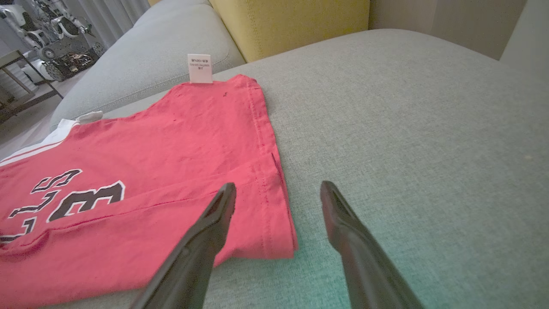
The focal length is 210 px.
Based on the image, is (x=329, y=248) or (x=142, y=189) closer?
(x=329, y=248)

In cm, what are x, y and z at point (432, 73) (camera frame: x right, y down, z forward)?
(17.8, -11.1, 23.3)

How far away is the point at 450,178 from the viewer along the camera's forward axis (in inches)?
5.79

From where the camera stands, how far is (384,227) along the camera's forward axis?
136mm

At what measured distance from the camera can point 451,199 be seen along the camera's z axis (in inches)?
5.46

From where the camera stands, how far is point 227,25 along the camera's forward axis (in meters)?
0.758

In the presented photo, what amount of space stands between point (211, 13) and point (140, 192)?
114.5cm

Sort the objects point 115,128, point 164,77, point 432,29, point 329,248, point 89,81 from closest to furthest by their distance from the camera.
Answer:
1. point 329,248
2. point 115,128
3. point 432,29
4. point 164,77
5. point 89,81

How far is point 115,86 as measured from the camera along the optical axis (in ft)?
1.736

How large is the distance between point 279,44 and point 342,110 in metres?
0.366

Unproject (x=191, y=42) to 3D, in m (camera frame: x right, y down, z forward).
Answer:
(-0.244, -0.381, 0.614)

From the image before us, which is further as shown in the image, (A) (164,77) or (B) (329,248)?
(A) (164,77)

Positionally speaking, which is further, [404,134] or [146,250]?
[404,134]

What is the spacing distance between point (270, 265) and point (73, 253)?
0.148 metres

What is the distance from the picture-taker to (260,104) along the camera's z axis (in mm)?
230

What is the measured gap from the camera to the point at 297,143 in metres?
0.193

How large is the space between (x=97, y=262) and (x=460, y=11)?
2.133 feet

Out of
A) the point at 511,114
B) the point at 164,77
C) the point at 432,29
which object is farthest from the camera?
the point at 164,77

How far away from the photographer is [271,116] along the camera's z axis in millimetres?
226

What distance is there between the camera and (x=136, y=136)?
0.244m

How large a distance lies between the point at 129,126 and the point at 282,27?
0.386 m

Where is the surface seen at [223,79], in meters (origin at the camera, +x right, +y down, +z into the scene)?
(-0.081, -0.147, 0.334)
